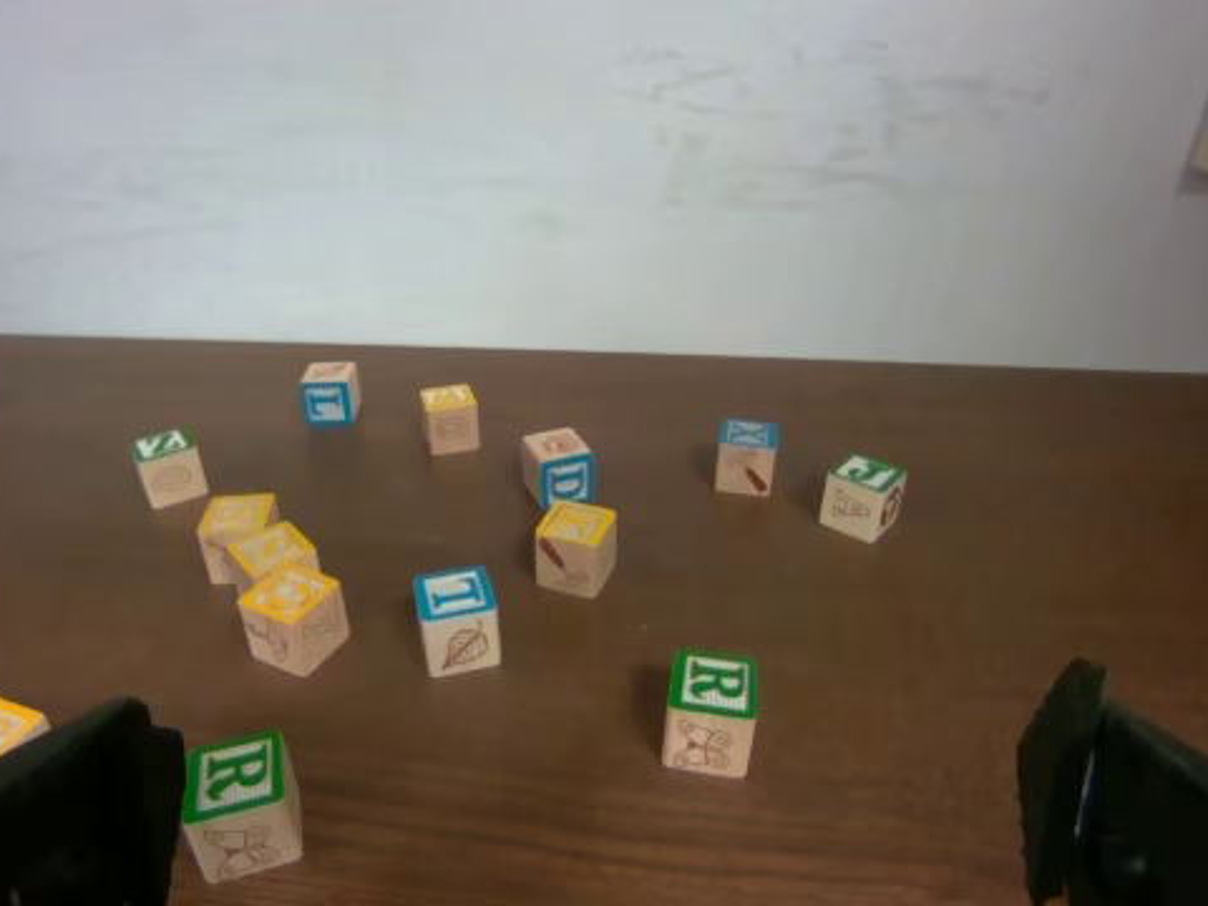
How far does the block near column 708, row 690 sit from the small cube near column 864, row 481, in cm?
17.6 cm.
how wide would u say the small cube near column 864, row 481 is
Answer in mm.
35 mm.
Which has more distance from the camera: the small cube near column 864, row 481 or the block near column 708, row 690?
The small cube.
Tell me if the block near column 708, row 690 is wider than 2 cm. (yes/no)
Yes.
